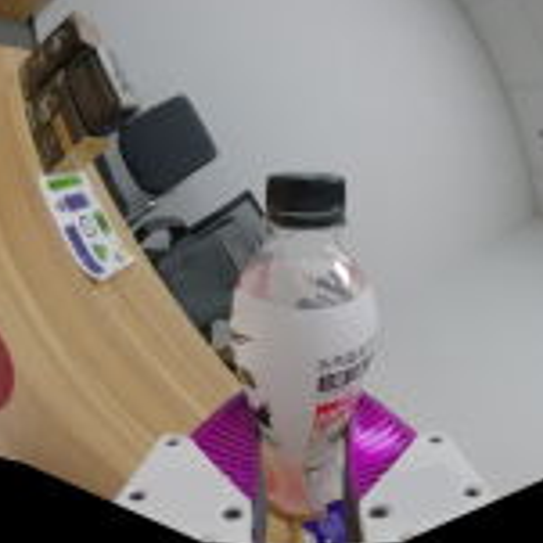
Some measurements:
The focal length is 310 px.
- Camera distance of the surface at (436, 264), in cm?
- About 176.3 centimetres
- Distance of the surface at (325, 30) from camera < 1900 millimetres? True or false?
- True
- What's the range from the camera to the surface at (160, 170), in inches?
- About 49.6 inches
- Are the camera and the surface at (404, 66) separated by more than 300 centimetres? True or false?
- False
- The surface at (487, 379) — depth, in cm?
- About 102.8 centimetres
